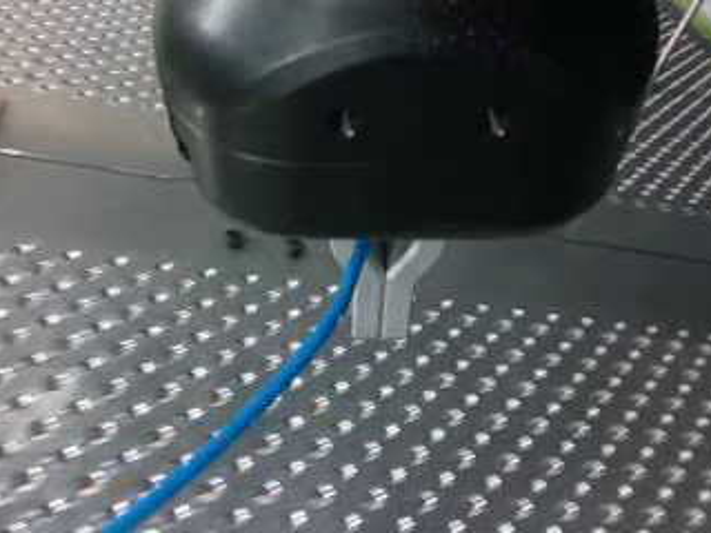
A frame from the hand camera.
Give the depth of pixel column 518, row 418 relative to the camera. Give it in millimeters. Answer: 298
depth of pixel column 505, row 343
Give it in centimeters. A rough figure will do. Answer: 33
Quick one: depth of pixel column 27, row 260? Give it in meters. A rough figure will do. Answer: 0.29
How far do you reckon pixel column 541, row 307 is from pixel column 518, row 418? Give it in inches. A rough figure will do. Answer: 3
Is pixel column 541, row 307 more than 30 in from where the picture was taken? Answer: no
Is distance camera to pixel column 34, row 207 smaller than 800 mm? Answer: yes
